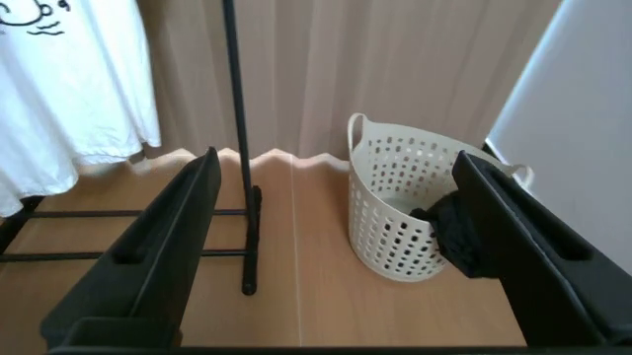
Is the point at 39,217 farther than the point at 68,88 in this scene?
Yes

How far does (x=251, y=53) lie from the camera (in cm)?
101.3

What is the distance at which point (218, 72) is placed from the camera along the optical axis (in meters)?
1.05

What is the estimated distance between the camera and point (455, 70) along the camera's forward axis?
114.6cm

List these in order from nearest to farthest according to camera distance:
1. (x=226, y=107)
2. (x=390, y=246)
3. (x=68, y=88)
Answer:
(x=68, y=88), (x=390, y=246), (x=226, y=107)

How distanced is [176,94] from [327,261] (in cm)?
74.2

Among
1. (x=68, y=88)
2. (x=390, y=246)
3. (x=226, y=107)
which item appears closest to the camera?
(x=68, y=88)

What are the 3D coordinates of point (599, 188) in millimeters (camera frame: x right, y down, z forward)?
(828, 24, 921)

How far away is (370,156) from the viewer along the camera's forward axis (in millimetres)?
1043

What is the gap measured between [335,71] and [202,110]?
486 millimetres

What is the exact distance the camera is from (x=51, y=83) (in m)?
0.64

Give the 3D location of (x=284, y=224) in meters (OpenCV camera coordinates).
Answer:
(-0.106, 0.155, 1.123)

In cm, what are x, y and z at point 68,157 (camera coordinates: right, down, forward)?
(-55.1, -5.2, 70.4)

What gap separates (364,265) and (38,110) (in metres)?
0.91

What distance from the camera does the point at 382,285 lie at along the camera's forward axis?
985 millimetres

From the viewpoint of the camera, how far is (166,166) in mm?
1271

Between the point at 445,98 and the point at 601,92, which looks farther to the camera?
the point at 445,98

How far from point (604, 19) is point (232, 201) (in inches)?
50.70

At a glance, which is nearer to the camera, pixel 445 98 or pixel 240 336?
pixel 240 336

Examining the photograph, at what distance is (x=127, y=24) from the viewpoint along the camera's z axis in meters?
0.67

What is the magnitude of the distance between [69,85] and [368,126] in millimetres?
746

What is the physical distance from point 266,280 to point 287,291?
0.07 m

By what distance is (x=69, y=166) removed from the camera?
697 mm
